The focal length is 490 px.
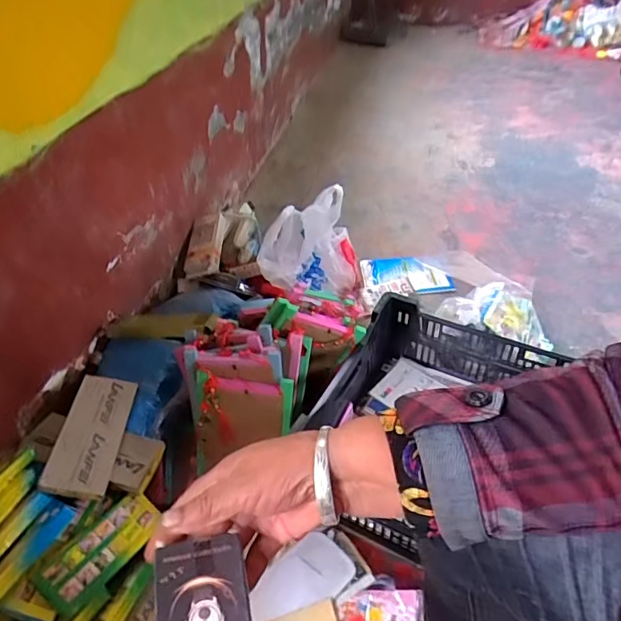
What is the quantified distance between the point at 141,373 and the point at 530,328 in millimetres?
771

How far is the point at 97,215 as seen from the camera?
93.6 cm

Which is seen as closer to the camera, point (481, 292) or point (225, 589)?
point (225, 589)

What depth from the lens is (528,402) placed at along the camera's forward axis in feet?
1.059

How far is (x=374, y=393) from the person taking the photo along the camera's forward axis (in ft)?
3.127

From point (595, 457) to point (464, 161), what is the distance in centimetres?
167.8

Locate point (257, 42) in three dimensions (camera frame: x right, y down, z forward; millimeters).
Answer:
(-209, -1057, 1925)

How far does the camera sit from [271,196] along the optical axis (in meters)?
1.629

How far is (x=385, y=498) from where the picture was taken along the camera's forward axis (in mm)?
320

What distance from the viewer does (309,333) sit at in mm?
859

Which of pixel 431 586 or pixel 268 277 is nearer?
pixel 431 586

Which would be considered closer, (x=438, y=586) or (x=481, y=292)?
(x=438, y=586)

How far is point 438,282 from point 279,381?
63.4 cm

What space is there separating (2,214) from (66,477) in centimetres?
39.5

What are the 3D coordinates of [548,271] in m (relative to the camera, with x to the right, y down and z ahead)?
(0.610, -0.101, 1.249)

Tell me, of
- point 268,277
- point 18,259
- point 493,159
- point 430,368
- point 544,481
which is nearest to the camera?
point 544,481

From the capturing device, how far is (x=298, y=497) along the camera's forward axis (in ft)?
1.022

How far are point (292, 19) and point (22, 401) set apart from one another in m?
2.281

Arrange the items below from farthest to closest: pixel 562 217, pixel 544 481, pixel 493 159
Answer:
pixel 493 159
pixel 562 217
pixel 544 481

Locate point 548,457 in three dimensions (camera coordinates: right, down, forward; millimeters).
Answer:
(149, 92, 305)

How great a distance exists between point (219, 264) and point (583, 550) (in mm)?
1055

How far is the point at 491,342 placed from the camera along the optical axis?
0.906 meters

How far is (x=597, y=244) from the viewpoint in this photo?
1.343 metres
